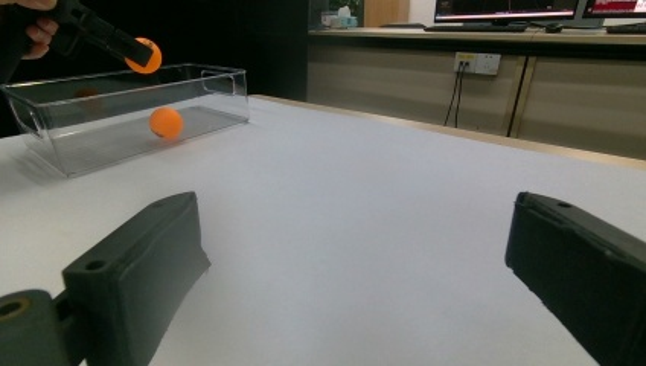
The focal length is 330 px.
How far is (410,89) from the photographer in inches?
62.85

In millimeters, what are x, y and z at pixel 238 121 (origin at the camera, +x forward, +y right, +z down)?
(497, -126, -92)

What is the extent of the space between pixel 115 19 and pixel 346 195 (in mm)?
896

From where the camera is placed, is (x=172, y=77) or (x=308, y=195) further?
(x=172, y=77)

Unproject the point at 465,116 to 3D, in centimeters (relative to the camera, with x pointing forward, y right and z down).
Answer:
(149.2, 64.6, -29.8)

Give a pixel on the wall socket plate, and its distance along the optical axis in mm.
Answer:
(474, 63), 1360 mm

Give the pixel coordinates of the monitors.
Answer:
(526, 8)

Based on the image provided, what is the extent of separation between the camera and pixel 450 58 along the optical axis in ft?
4.72

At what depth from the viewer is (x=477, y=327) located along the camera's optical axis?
174 mm

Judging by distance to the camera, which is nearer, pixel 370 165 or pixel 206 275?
pixel 206 275

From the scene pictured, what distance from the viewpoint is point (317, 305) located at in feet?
0.62

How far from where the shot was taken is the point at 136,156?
392 mm

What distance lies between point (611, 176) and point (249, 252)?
355mm

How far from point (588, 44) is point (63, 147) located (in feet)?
5.00

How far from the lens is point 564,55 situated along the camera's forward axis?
3.966 feet

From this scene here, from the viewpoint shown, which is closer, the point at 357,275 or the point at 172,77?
the point at 357,275

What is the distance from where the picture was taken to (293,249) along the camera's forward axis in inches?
9.29

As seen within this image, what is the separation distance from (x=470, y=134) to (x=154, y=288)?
1.728 ft

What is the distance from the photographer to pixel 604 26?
136.2 centimetres
